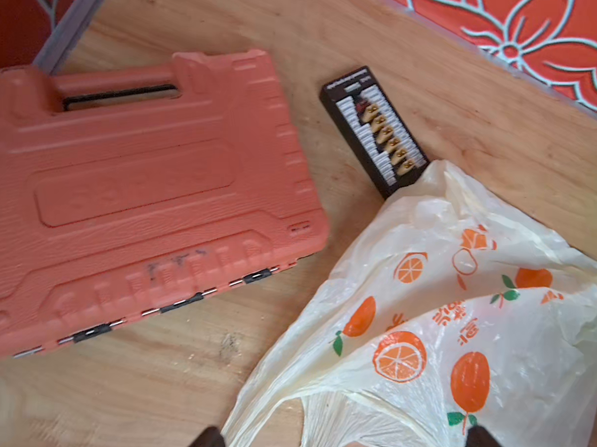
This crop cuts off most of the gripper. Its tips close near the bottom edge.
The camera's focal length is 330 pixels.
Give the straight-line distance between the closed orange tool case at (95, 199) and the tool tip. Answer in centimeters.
25.1cm
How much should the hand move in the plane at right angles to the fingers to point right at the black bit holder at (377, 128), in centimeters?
right: 3.7cm and up: 3.8cm
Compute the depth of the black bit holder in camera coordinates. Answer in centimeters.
37.4cm
